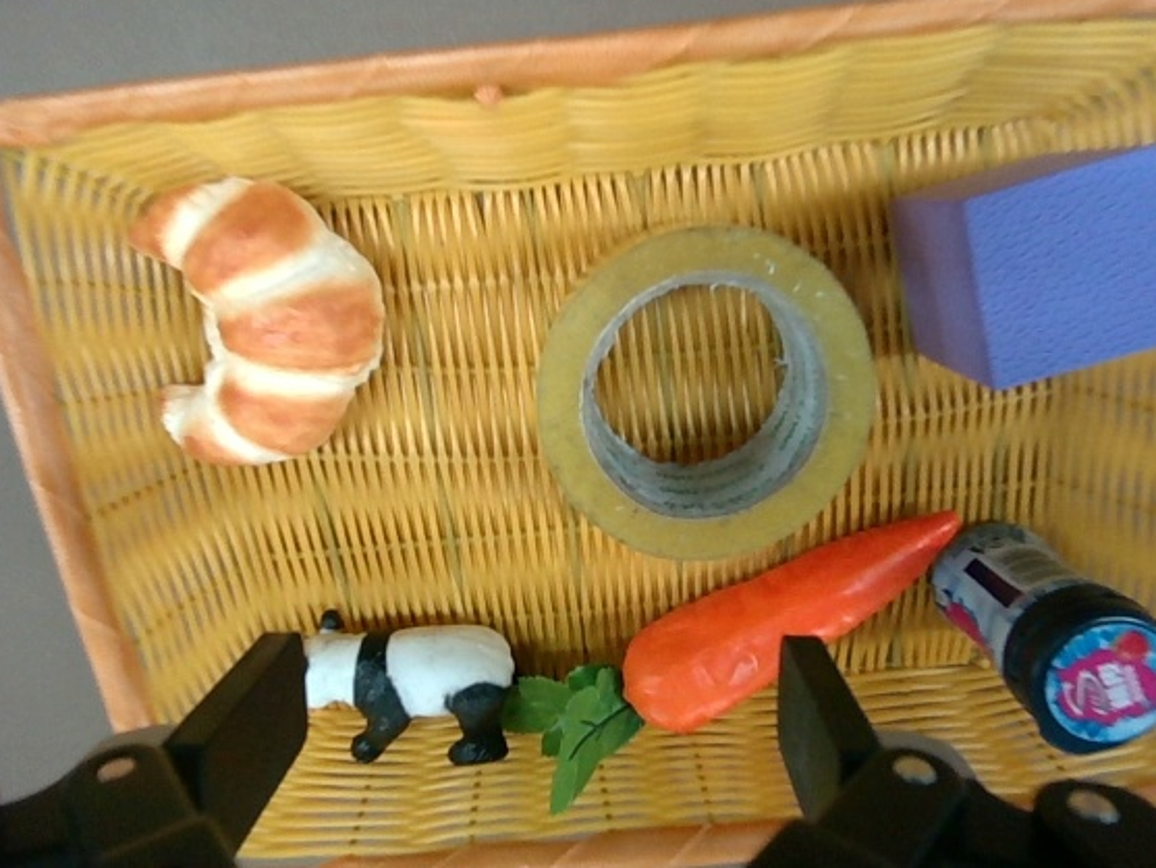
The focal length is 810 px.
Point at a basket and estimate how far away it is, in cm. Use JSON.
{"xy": [486, 171], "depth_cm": 28.3}
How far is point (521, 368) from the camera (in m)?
0.31
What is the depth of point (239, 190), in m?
0.26
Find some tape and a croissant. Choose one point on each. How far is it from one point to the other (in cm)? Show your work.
Tape: pixel (725, 505), depth ≈ 27.6 cm
Croissant: pixel (287, 291), depth ≈ 25.3 cm
Offset across the image ≈ 15.9 cm
Depth offset = 27.6 − 25.3 = 2.3 cm
Distance = √(offset across the image² + depth offset²) = √(15.9² + 2.3²) = 16.1 cm
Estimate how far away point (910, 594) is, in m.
0.33
